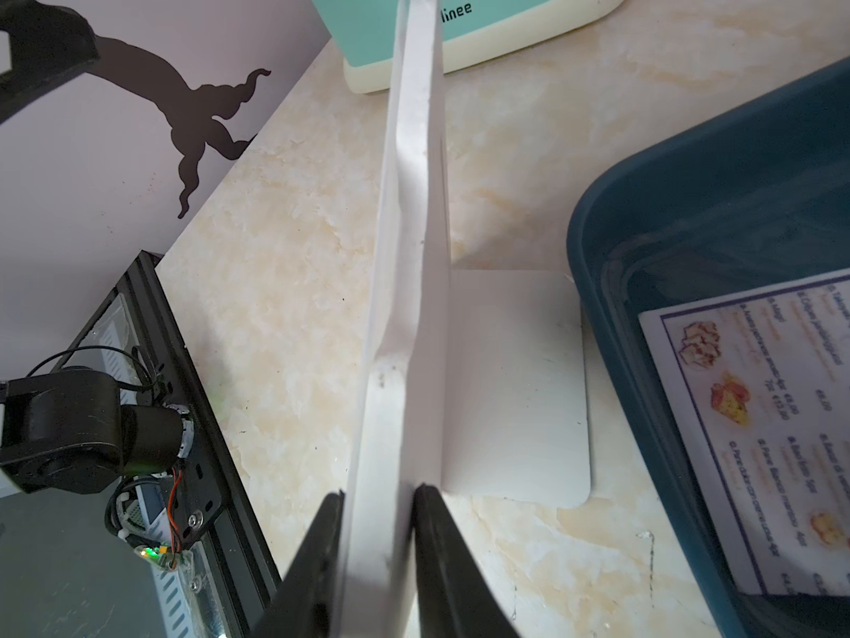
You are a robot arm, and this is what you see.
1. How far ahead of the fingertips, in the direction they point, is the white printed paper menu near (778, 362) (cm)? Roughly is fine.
approx. 10 centimetres
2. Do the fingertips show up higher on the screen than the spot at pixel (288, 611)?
yes
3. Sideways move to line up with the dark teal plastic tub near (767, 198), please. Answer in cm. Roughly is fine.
23 centimetres to the right
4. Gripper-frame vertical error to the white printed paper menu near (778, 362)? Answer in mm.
25 millimetres down
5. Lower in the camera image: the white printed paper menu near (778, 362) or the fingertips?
the fingertips
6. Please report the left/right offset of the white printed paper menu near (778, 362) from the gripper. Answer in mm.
218 millimetres to the right
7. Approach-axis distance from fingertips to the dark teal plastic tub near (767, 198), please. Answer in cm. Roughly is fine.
approx. 16 centimetres
